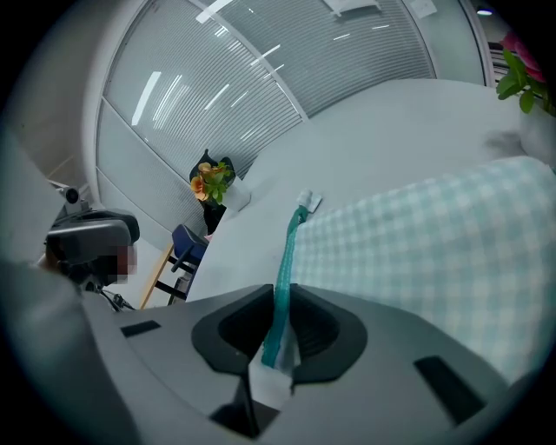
### Report the depth value at the surface at (243, 233).
Options: 12 cm | 25 cm | 54 cm | 116 cm
25 cm

### Report the depth value at the surface at (185, 217).
Options: 133 cm | 23 cm | 41 cm | 74 cm
133 cm

### Report the depth value at the surface at (172, 207).
Options: 123 cm | 57 cm | 269 cm
123 cm

### Report the depth value at the surface at (360, 195).
Options: 25 cm | 14 cm | 46 cm
14 cm

